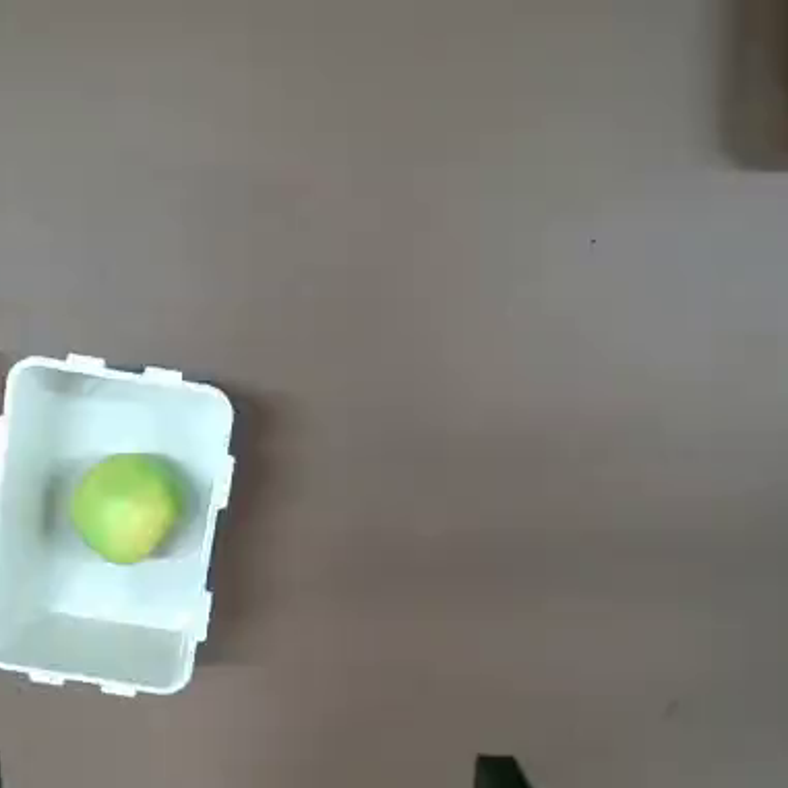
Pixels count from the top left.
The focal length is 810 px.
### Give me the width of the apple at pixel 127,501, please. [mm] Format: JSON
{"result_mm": 85}

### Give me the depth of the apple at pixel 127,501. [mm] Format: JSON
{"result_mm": 577}

